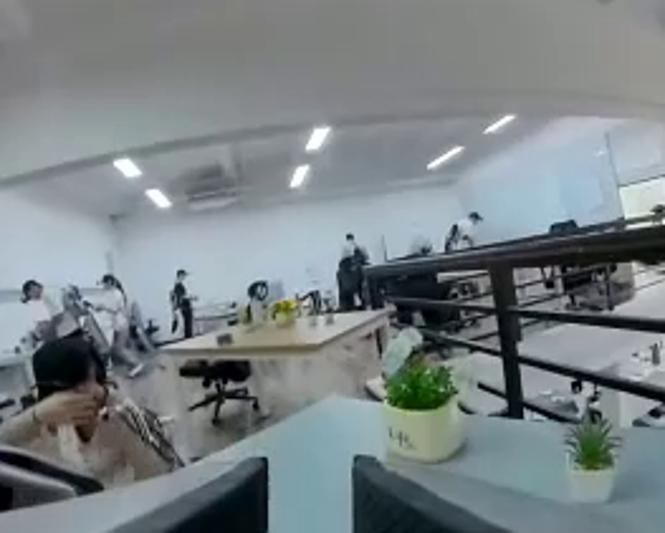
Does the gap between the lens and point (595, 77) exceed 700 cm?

no

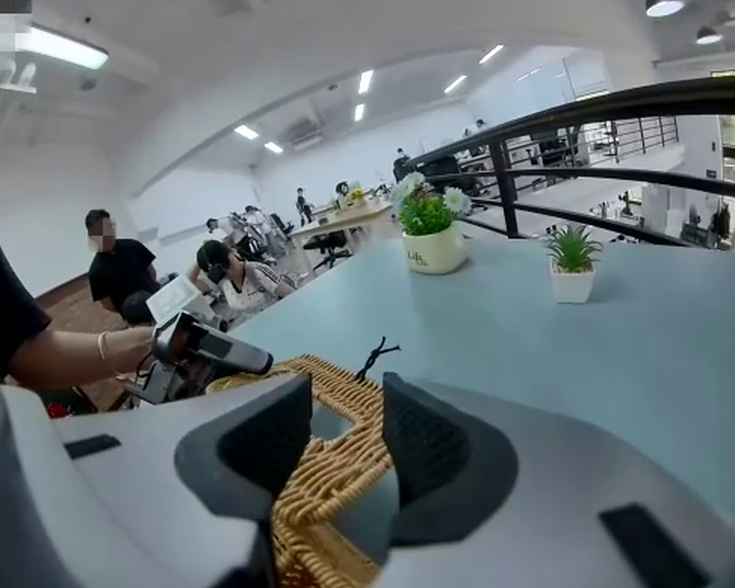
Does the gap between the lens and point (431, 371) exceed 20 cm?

yes

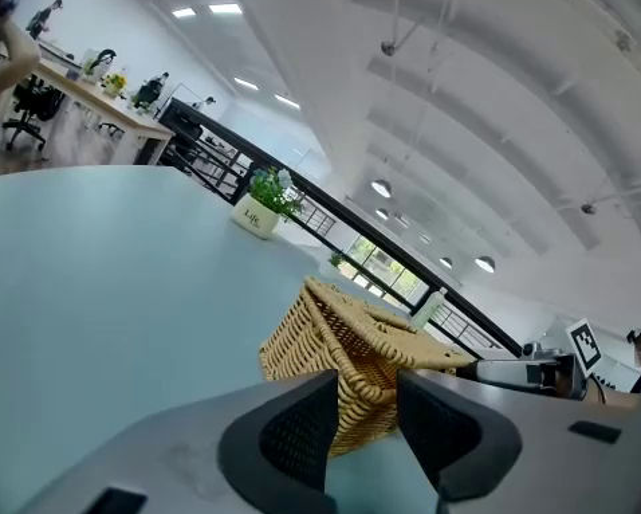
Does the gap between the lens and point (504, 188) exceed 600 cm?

no

